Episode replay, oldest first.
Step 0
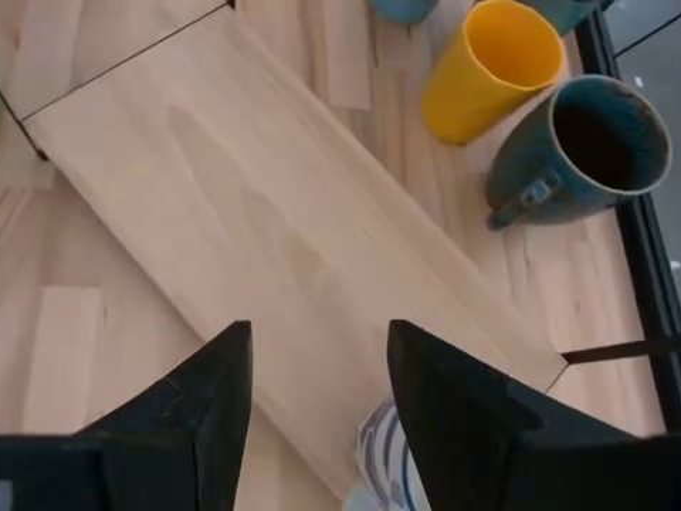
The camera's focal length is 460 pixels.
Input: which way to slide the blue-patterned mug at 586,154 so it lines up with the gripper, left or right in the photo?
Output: Left.
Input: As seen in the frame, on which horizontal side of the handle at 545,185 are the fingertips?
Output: Left.
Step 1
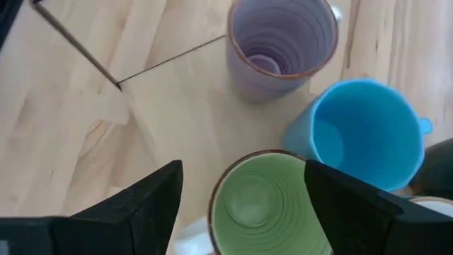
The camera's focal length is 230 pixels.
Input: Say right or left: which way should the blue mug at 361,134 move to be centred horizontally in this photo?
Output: Left.
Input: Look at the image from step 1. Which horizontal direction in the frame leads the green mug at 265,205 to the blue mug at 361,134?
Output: Right.
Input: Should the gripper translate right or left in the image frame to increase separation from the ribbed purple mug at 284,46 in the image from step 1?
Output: Left.
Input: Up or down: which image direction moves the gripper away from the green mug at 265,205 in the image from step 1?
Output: Up.
